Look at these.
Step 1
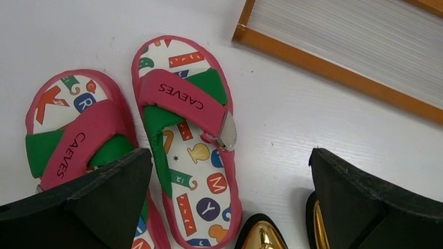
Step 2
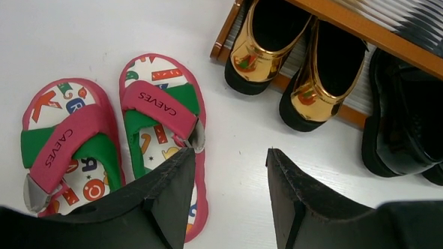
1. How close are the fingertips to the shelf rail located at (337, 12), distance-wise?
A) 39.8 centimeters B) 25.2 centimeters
B
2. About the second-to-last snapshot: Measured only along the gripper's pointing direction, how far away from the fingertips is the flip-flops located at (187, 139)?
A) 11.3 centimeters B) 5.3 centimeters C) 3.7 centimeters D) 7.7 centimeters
A
